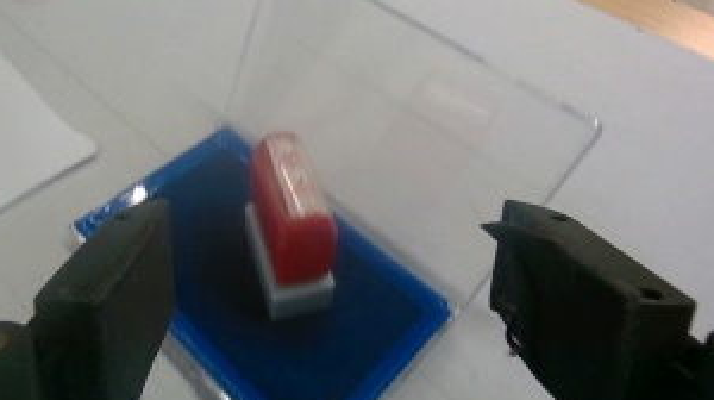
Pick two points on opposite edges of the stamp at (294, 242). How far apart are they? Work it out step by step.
Real size ≈ 6.6 cm
Endpoints: (265, 135), (313, 310)
Apparent size = √((313 − 265)² + (310 − 135)²) = 181 px
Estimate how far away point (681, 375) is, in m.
0.068
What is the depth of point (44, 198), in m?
0.237
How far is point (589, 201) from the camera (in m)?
0.253
